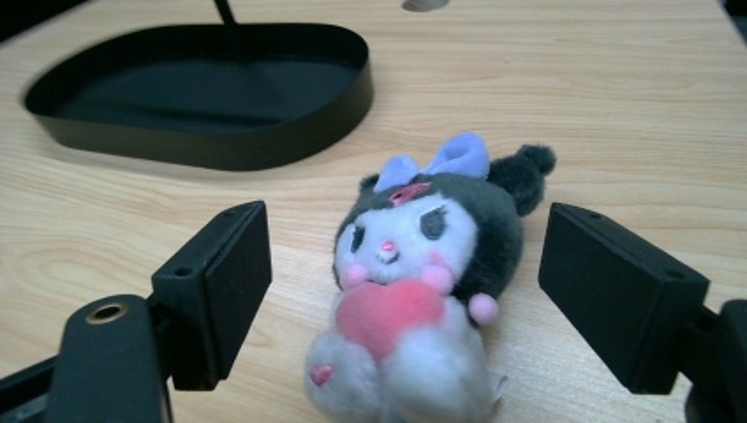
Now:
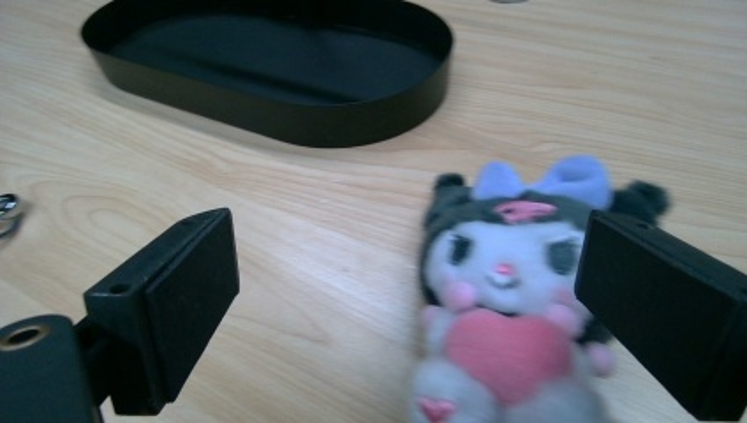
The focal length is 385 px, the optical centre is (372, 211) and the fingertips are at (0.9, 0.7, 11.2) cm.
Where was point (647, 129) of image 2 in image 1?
[553, 105]
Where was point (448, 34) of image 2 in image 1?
[364, 46]
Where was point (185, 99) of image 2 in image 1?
[128, 146]
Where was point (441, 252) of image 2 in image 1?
[343, 244]
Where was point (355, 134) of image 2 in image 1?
[287, 152]
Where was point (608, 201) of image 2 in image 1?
[485, 169]
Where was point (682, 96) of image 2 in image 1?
[584, 70]
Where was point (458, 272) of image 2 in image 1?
[355, 257]
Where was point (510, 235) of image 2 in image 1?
[392, 215]
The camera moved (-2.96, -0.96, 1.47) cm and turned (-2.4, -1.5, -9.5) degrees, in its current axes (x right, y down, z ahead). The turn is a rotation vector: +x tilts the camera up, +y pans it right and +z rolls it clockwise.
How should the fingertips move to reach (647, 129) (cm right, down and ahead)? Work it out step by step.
In image 1: (553, 105)
Lens distortion: small
With the camera's turn undone = (553, 105) rotated by (2.4, 1.5, 9.5) degrees = (584, 119)
Disparity in x = 584 - 647 = -63 px
Pixels from centre = 584 - 372 = 212 px
Depth = (focal length × move right - pixels from centre × move ahead) / disparity = (385 × (-2.96) - 212 × 1.47) / (-63) = (-1139.6 - 311.64) / (-63) = -1451.24 / (-63) = 23.0 cm
Right of the camera ≈ 16.6 cm
Down from the camera ≈ -4.9 cm
Offset = (right, down, depth) - fingertips = (16.6, -4.9, 23.0) - (0.9, 0.7, 11.2) = (15.7, -5.6, 11.8) cm
Between the fingers? no
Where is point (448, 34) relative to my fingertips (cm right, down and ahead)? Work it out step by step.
In image 1: (364, 46)
Lens distortion: small
With the camera's turn undone = (364, 46) rotated by (2.4, 1.5, 9.5) degrees = (403, 28)
Disparity in x = 403 - 448 = -45 px
Pixels from centre = 403 - 372 = 31 px
Depth = (focal length × move right - pixels from centre × move ahead) / disparity = (385 × (-2.96) - 31 × 1.47) / (-45) = (-1139.6 - 45.57) / (-45) = -1185.17 / (-45) = 26.3 cm
Right of the camera = (x - centre x) × depth / focal length = (448 - 372) × 26.3 / 385 = 5.2 cm
Down from the camera = (y - centre y) × depth / focal length = (34 - 211) × 26.3 / 385 = -12.1 cm
Offset = (right, down, depth) - fingertips = (5.2, -12.1, 26.3) - (0.9, 0.7, 11.2) = (4.3, -12.8, 15.1) cm
Between the fingers? no
